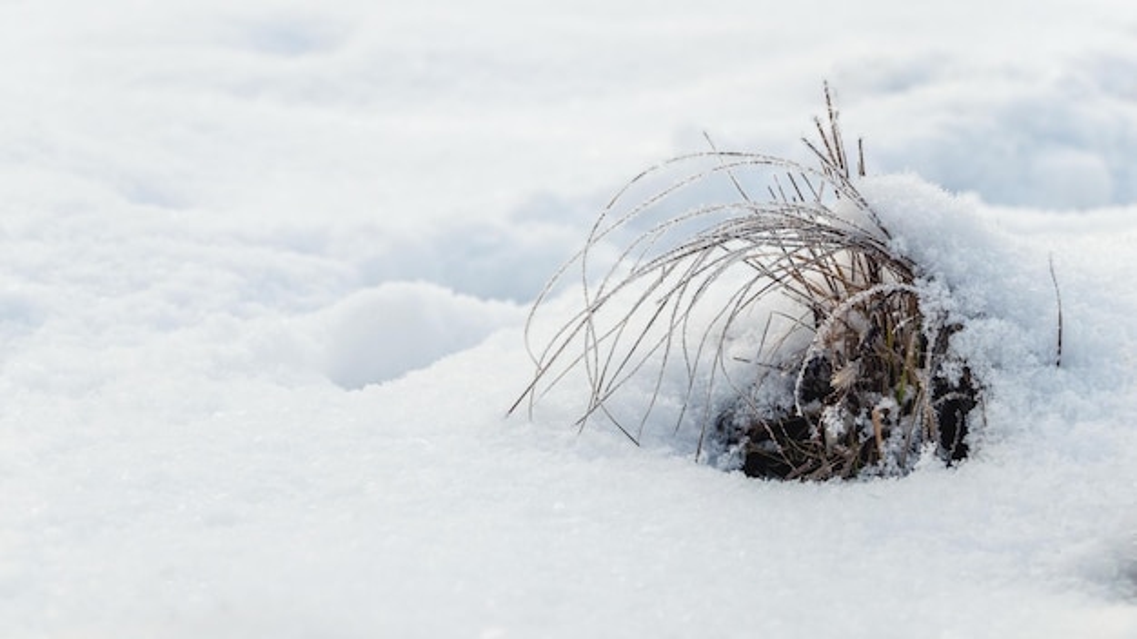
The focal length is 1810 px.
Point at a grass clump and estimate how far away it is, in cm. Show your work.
Pixel: (771, 291)
Opposite edges: (578, 255), (978, 396)
Size in pixels = √((978 − 578)² + (396 − 255)²) = 424 px
True size ≈ 31.2 cm
Depth = focal length × true size ÷ size in pixels = 1810 × 31.2 ÷ 424 = 133.2 cm
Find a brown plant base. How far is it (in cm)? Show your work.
Pixel: (847, 456)
Opposite edges: (727, 443), (967, 422)
Size in pixels = √((967 − 727)² + (443 − 422)²) = 241 px
True size ≈ 17.4 cm
Depth = focal length × true size ÷ size in pixels = 1810 × 17.4 ÷ 241 = 130.7 cm
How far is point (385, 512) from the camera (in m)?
1.181
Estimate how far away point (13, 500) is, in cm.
120.1
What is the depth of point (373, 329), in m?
1.819
